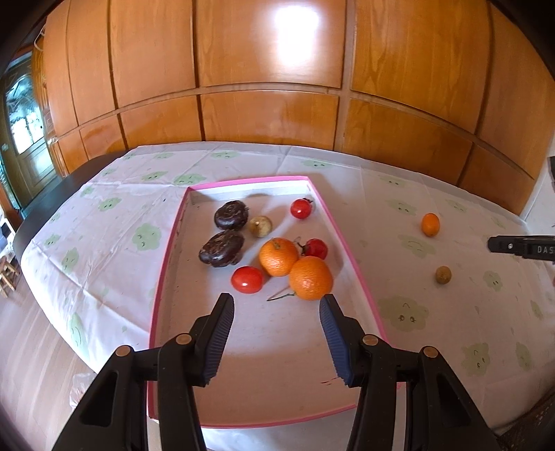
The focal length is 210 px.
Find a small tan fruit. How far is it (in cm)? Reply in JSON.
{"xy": [259, 226], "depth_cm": 24.6}
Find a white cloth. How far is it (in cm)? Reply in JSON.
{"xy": [104, 235], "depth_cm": 26.9}
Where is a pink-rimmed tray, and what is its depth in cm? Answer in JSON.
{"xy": [341, 238], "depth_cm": 22.4}
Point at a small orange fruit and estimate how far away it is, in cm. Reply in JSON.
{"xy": [430, 224], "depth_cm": 27.2}
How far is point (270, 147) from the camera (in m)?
0.479
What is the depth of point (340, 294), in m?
0.206
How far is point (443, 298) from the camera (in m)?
0.203
